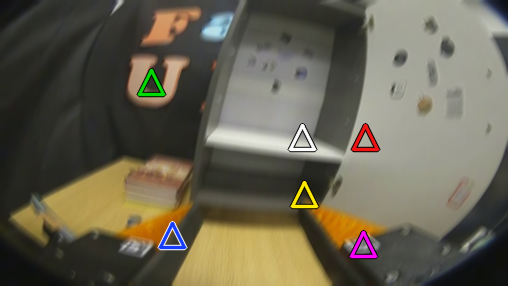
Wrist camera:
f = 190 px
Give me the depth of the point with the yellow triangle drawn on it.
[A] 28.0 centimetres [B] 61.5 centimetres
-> B
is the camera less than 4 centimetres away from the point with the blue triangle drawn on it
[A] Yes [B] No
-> B
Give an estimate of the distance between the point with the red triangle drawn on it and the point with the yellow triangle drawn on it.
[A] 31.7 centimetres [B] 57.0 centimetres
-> A
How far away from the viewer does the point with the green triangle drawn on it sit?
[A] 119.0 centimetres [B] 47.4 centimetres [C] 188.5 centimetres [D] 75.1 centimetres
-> D
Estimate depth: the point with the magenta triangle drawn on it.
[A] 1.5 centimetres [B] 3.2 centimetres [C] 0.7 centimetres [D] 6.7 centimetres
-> D
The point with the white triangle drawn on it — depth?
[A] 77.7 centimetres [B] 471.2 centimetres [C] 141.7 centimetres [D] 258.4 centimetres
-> A
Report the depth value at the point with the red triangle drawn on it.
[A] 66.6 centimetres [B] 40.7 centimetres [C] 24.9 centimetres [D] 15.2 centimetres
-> B
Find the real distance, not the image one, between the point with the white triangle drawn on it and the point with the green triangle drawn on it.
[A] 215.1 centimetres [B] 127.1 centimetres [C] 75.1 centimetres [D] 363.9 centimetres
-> C
